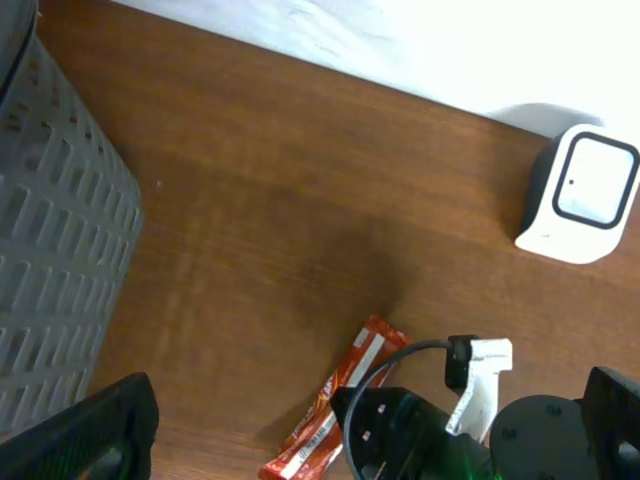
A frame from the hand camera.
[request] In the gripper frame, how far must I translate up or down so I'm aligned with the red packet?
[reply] 11.2 in down
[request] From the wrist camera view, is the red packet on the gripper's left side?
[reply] yes
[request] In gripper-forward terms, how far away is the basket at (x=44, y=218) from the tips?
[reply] approx. 6.4 in
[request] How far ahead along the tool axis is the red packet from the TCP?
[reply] approx. 8.3 in
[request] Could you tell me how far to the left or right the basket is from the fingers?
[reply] 7.6 in left
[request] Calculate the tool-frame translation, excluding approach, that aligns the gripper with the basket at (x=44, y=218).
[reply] 7.6 in left / 1.0 in down
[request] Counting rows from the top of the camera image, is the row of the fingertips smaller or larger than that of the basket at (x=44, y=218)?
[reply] larger
